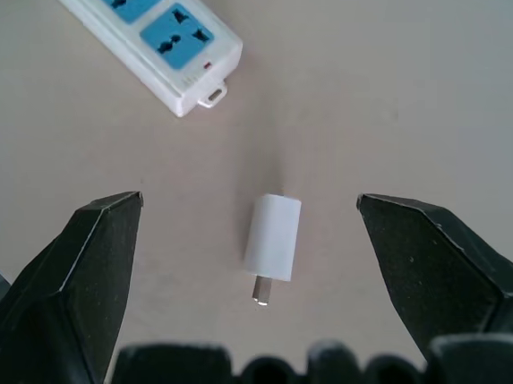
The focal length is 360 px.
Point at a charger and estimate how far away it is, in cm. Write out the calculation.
Pixel: (274, 233)
Edges: (246, 246), (294, 254)
Span in pixels = √((294 − 246)² + (254 − 246)²) = 49 px
Physical span ≈ 3.0 cm
Depth = focal length × physical span ÷ span in pixels = 360 × 3.0 ÷ 49 = 22.0 cm
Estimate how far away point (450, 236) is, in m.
0.068
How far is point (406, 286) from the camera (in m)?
0.079
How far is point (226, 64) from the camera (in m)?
0.234
